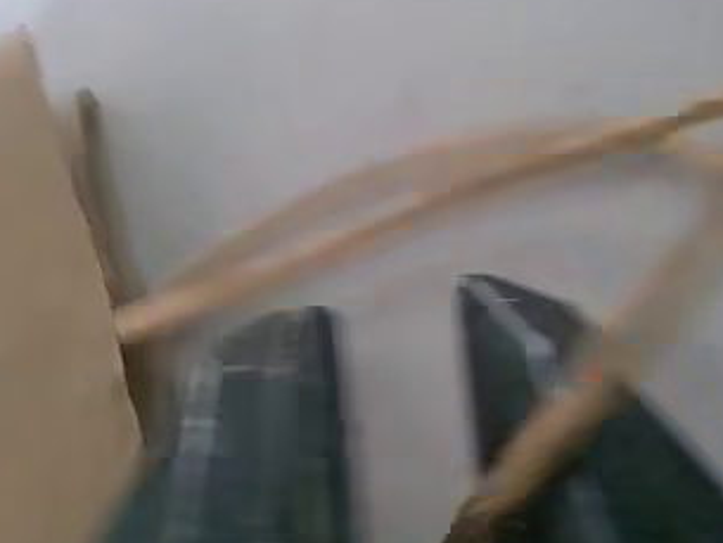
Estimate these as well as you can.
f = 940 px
Q1. In this image, is the spot at (x=617, y=124) over 0.21 m away from the camera? Format: JSON
A1. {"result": false}

Q2. In this image, is the spot at (x=254, y=271) over 0.25 m away from the camera? Format: JSON
A2. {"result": false}

Q3. In this image, is the spot at (x=525, y=515) over 0.04 m away from the camera? Format: JSON
A3. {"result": true}

Q4. In this image, is the spot at (x=335, y=136) over 0.09 m away from the camera? Format: JSON
A4. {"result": true}

Q5. In this image, is the spot at (x=544, y=347) over 0.04 m away from the camera? Format: JSON
A5. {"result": true}

